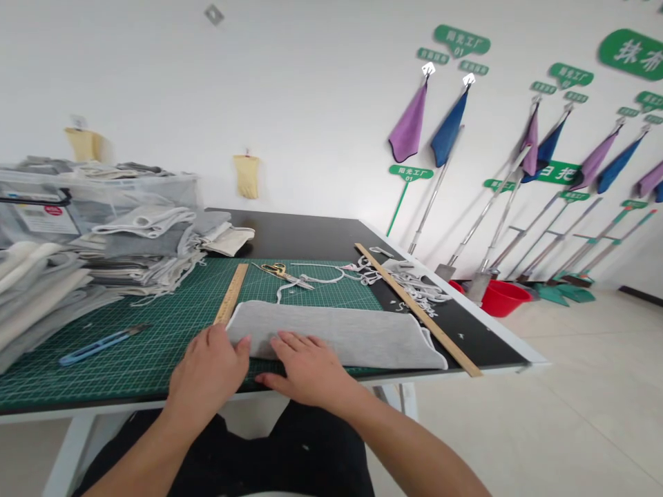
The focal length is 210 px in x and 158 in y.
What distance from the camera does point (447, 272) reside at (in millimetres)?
1689

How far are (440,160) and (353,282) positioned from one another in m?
1.299

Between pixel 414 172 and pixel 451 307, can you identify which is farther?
pixel 414 172

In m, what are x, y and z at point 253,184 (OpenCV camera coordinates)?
(-0.466, -0.504, 1.265)

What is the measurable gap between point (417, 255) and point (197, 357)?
5.488 ft

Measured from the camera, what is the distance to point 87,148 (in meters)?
1.069

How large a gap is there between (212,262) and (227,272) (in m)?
0.091

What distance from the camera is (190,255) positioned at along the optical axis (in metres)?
0.649

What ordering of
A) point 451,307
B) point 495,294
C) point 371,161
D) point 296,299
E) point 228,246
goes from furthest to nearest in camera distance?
point 495,294
point 371,161
point 228,246
point 451,307
point 296,299

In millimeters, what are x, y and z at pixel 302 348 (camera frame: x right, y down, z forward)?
(-44, 202, 324)

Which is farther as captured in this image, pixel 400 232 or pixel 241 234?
pixel 400 232

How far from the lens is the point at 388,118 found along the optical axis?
1.161 meters

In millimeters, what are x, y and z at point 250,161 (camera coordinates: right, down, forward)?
(-463, -663, 1209)

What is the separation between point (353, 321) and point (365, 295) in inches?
5.13

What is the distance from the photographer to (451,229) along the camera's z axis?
1641 mm

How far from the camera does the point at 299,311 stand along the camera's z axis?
46.2 centimetres

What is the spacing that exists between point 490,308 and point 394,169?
1.755m

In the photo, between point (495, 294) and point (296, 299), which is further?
point (495, 294)

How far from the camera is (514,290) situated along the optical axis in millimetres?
1827

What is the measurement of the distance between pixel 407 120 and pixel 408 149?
184 millimetres

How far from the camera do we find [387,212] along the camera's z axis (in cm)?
153.5

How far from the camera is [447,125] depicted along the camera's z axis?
47.73 inches

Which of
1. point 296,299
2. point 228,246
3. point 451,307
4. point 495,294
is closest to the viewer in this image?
point 296,299
